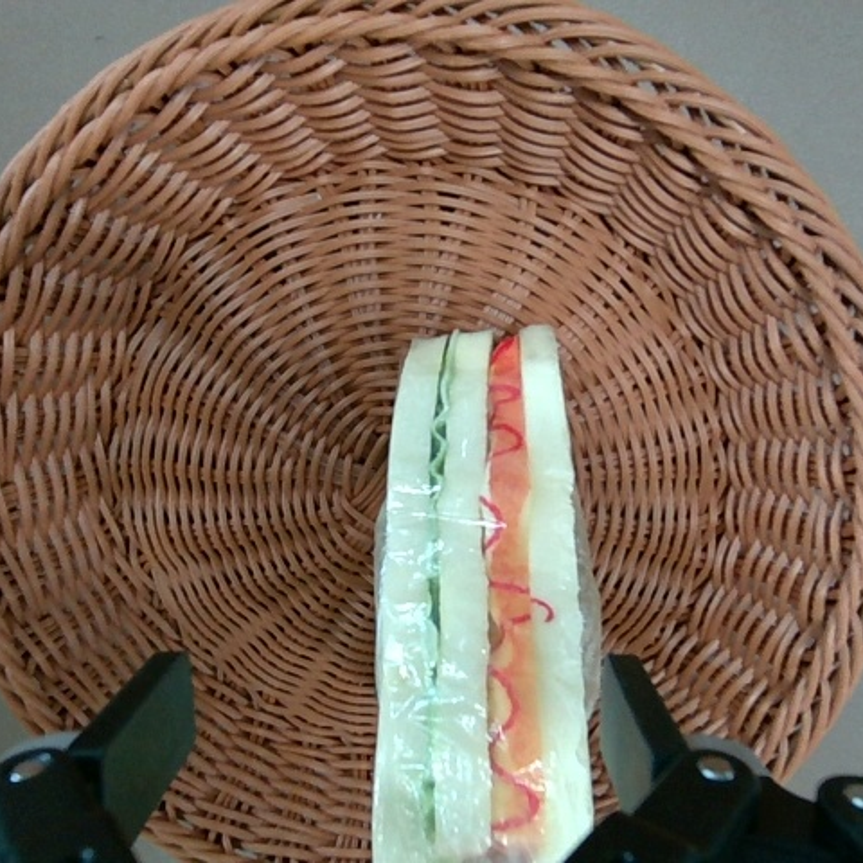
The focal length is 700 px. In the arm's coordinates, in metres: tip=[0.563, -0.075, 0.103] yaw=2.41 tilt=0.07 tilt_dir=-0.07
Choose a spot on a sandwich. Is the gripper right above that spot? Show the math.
Sandwich: at (477, 610)
Spot straight below the gripper: (405, 652)
Gap right in the image ≈ 0.018 m
Gap up in the image ≈ 0.008 m
Image right, in the arm's axes = (cos(yaw), sin(yaw)) = (cos(2.41), sin(2.41)) = (-0.744, 0.668)
Image up, in the arm's axes = (-sin(yaw), cos(yaw)) = (-0.668, -0.744)
Move = gap right × image right + gap up × image up = 0.018 × (-0.744, 0.668) + 0.008 × (-0.668, -0.744) = (-0.019, 0.006) m
Target = tip + move = (0.563, -0.075) + (-0.019, 0.006) = (0.544, -0.069) m
Distance to move = √((-0.019)² + 0.006²) = 0.01992 m
Lined up (within 0.02 m)? 0.01992 < 0.02, so yes
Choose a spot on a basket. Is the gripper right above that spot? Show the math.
Basket: at (144, 360)
Spot straight below the gripper: (405, 652)
Gap right in the image ≈ -0.100 m
Gap up in the image ≈ 0.063 m
Image right, in the arm's axes = (cos(yaw), sin(yaw)) = (cos(2.41), sin(2.41)) = (-0.744, 0.668)
Image up, in the arm's axes = (-sin(yaw), cos(yaw)) = (-0.668, -0.744)
Move = gap right × image right + gap up × image up = -0.100 × (-0.744, 0.668) + 0.063 × (-0.668, -0.744) = (0.032, -0.114) m
Target = tip + move = (0.563, -0.075) + (0.032, -0.114) = (0.595, -0.189) m
Distance to move = √(0.032² + (-0.114)²) = 0.118 m
Lined up (within 0.02 m)? 0.118 ≥ 0.02, so no
